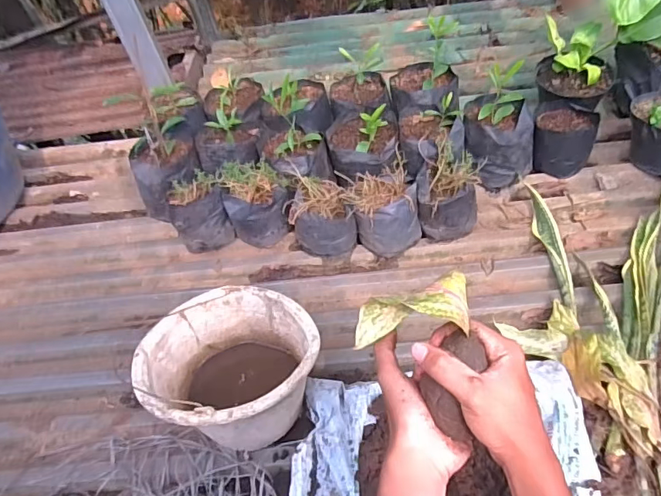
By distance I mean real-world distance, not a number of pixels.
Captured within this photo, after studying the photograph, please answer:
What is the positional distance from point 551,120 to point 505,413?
87.6 cm

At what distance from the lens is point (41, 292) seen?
3.575ft

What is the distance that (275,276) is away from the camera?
1021 millimetres

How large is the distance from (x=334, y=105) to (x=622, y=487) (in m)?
0.891

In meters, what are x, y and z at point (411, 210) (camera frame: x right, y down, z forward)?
(0.157, -0.072, 0.933)

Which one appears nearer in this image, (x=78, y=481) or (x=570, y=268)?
(x=78, y=481)

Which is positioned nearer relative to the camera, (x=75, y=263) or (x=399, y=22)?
(x=75, y=263)

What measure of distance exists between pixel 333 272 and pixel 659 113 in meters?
0.711

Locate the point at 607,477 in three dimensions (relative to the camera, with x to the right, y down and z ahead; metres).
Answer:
(0.380, 0.316, 0.641)

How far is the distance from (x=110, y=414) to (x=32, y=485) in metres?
0.140

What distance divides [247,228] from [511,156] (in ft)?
1.850

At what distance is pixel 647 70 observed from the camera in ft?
3.438

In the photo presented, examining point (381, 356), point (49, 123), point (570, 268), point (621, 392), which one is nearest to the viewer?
point (381, 356)

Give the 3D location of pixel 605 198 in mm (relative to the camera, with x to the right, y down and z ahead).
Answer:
(574, -103, 981)

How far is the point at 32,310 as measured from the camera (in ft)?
3.432

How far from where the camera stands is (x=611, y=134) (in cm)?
113.3

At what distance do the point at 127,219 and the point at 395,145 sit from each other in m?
0.646

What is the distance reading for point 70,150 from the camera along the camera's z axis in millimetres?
1417

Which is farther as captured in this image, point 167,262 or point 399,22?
point 399,22

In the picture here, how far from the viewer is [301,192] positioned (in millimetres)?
1013

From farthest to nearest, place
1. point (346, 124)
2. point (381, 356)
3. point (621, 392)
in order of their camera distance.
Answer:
1. point (346, 124)
2. point (621, 392)
3. point (381, 356)

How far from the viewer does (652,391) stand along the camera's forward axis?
680 mm

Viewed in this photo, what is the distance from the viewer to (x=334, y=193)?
98.8 centimetres
